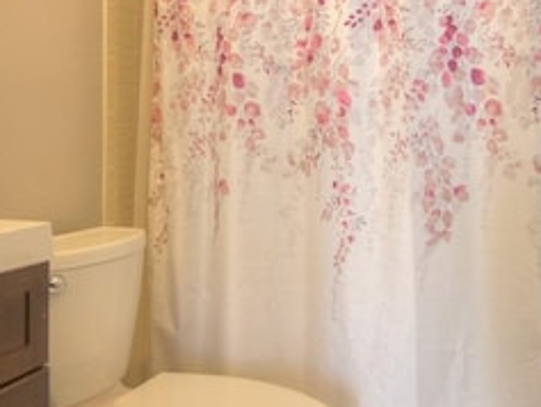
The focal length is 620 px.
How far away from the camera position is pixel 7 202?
1398 millimetres

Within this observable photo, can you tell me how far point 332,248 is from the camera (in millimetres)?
1541

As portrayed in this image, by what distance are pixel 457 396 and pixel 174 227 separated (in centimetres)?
79

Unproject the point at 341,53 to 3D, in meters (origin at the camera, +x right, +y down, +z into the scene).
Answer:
(0.17, -0.37, 1.47)

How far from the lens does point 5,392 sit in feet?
2.74

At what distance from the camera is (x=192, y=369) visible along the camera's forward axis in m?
1.72

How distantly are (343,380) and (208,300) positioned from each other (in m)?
0.39

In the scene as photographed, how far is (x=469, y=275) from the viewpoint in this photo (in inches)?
57.9

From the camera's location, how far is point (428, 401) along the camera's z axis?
153 centimetres

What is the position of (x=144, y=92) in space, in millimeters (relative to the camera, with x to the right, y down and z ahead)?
(-359, -320, 1720)

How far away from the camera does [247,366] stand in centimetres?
165

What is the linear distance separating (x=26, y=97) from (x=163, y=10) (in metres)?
0.44

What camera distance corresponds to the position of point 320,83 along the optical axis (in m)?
1.49

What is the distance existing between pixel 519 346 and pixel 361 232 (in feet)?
1.36

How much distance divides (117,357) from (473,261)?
2.71 ft

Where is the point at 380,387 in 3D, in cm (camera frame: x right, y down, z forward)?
(25, 41, 155)

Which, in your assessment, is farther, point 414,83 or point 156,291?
point 156,291

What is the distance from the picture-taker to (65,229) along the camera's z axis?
5.20 feet

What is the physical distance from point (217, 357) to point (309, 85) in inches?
29.2

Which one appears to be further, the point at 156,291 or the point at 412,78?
the point at 156,291
